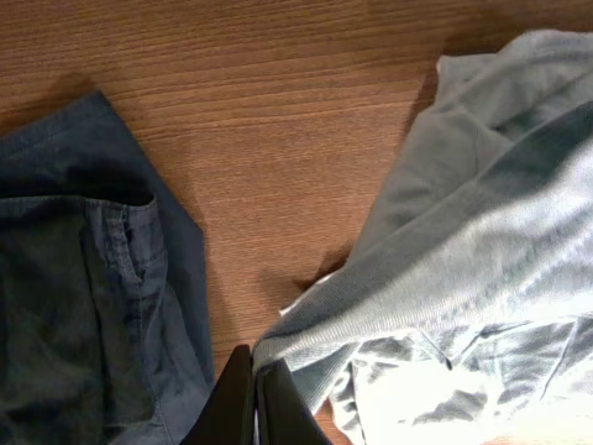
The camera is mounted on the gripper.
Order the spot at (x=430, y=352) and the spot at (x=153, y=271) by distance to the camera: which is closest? spot at (x=153, y=271)
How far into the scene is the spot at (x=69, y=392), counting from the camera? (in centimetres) 22.9
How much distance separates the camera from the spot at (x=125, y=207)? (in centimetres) 21.5
